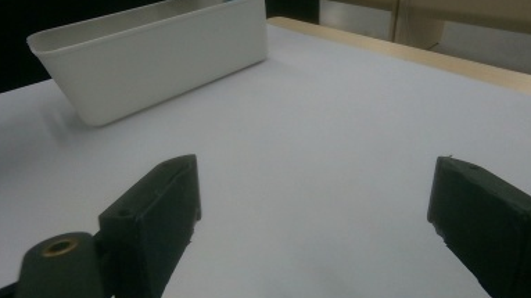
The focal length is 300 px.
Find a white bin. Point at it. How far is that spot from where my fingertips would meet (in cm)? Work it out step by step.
Where the fingertips would meet: at (310, 168), depth ≈ 11.2 cm
White bin: at (124, 58), depth ≈ 33.0 cm
Forward = object depth - fingertip depth = 33.0 - 11.2 = 21.8 cm
Right of the fingertips ≈ -18.7 cm
Down from the fingertips ≈ -10.8 cm
Straight-line distance = √(forward² + right² + down²) = √(21.8² + (-18.7)² + (-10.8)²) = 30.7 cm
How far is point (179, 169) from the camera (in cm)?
8.6
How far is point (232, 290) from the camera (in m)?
0.190
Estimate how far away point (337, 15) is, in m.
2.563
